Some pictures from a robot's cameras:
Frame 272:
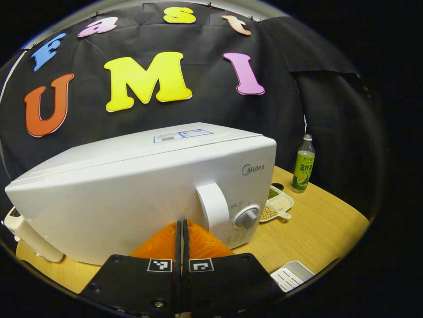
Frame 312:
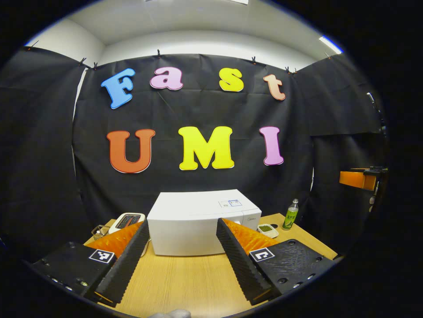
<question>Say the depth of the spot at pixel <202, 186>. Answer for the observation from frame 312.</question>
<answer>approx. 82.6 cm</answer>
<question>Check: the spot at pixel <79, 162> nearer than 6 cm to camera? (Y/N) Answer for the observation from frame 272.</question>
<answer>N</answer>
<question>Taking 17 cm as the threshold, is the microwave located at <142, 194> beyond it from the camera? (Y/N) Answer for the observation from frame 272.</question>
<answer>N</answer>
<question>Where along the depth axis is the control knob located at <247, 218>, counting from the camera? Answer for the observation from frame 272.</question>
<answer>approx. 15.8 cm</answer>
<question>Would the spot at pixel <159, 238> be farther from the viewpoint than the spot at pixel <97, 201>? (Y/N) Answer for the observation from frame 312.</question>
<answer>N</answer>
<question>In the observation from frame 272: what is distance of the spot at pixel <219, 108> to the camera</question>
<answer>approx. 58.3 cm</answer>
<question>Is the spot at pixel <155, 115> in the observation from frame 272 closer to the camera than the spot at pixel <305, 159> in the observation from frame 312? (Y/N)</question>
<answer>Y</answer>
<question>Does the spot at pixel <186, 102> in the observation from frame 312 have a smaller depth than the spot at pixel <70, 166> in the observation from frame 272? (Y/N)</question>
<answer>N</answer>
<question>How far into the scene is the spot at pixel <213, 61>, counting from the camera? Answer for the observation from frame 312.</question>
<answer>approx. 80.0 cm</answer>
